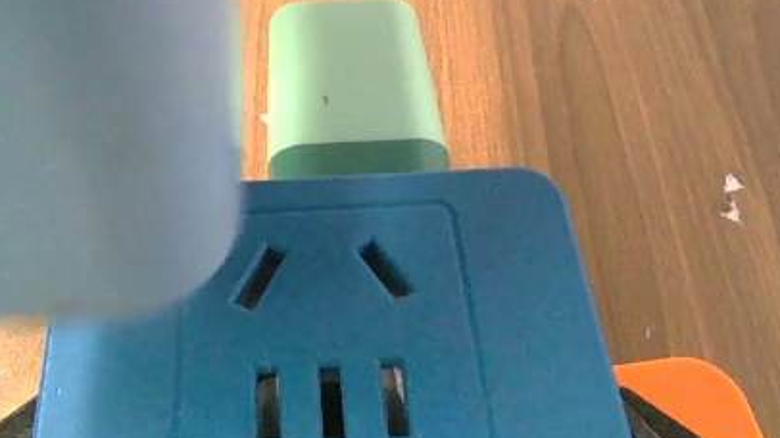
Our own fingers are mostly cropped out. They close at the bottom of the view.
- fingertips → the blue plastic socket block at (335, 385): 2 cm
